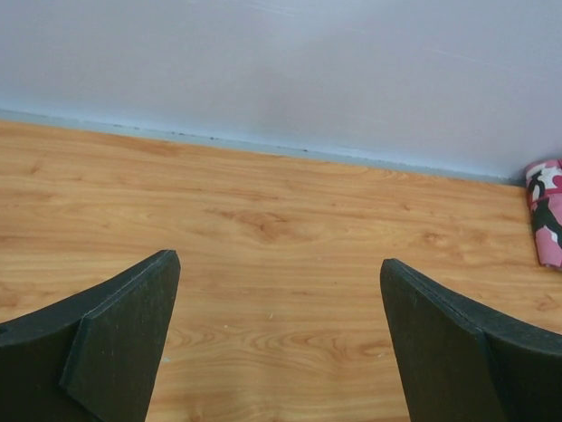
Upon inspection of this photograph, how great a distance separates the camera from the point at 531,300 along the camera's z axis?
689mm

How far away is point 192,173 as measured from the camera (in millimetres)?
618

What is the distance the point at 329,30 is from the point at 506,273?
52.7 cm

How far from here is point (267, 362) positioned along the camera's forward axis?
490 millimetres

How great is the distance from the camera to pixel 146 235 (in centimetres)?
53.4

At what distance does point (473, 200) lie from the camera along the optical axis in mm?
796

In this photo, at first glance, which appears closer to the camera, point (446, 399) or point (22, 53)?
point (446, 399)

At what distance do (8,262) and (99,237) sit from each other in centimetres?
10.3

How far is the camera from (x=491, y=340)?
0.238 ft

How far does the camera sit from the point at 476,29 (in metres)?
0.572

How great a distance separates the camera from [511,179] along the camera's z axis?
898mm

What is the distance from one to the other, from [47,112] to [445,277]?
27.45 inches

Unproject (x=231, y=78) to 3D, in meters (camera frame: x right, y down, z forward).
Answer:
(-0.076, -0.201, 0.593)

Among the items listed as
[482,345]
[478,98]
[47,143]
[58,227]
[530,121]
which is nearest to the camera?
[482,345]

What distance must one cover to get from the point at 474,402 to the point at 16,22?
616mm

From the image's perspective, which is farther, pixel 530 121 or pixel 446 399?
pixel 530 121

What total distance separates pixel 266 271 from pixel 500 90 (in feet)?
1.678

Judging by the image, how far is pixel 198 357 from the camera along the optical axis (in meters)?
0.468

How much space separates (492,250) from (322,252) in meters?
0.354

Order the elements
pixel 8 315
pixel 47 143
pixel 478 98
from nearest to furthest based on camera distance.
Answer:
pixel 8 315
pixel 47 143
pixel 478 98

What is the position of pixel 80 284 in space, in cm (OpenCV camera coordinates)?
(-24.5, 9.0, 47.2)

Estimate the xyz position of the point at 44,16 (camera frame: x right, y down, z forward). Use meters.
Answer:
(-0.296, -0.243, 0.483)

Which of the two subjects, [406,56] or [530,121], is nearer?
[406,56]
